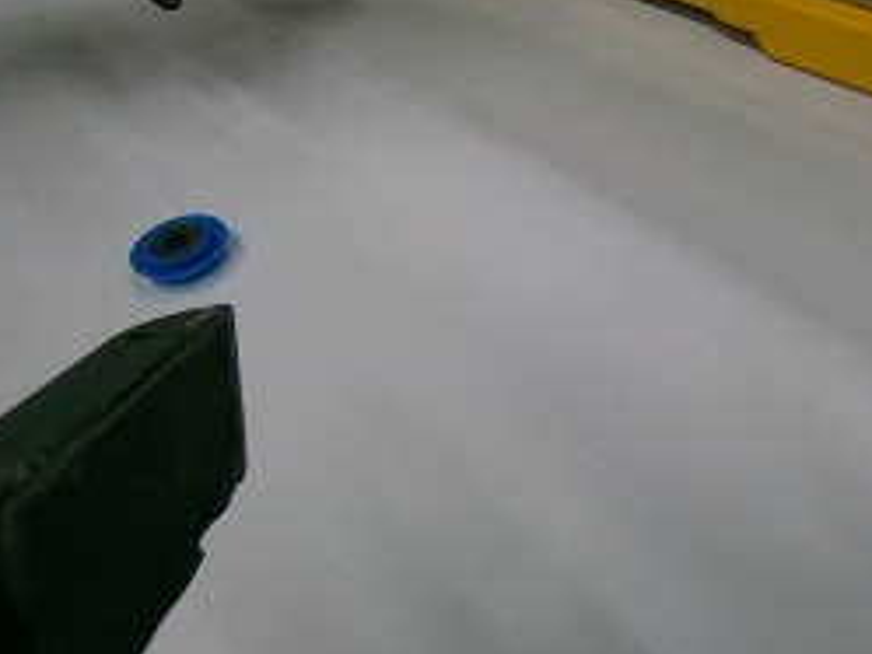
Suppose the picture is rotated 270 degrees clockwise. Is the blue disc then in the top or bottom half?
bottom
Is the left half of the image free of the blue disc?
no
